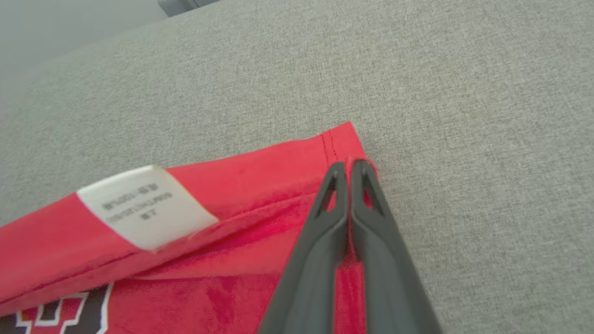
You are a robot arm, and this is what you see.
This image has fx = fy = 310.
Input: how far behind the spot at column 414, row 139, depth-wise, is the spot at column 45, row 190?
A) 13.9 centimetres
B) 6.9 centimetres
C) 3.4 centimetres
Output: B
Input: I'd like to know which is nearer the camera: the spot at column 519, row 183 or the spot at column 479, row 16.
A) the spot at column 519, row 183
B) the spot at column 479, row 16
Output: A
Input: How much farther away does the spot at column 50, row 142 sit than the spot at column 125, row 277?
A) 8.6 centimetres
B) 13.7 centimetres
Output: A
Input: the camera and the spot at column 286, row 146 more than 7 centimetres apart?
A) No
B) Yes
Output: B
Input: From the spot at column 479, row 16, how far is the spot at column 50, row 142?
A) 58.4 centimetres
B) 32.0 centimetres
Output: B
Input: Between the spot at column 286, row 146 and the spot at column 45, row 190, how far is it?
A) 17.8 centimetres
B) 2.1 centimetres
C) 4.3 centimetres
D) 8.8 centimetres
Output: A
